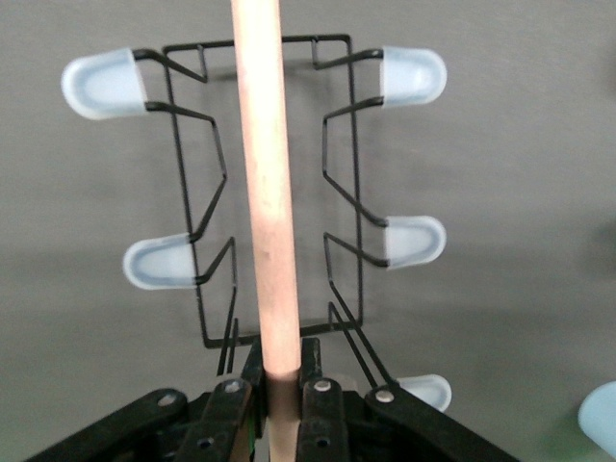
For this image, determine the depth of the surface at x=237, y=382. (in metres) roughly 0.120 m
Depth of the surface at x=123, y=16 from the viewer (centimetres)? roughly 29.1 cm
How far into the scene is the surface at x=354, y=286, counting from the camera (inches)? roughly 13.8 in
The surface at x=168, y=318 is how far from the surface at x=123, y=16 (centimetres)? roughly 25.7 cm
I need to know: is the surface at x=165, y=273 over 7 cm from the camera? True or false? true
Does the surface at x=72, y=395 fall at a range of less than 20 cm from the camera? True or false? false
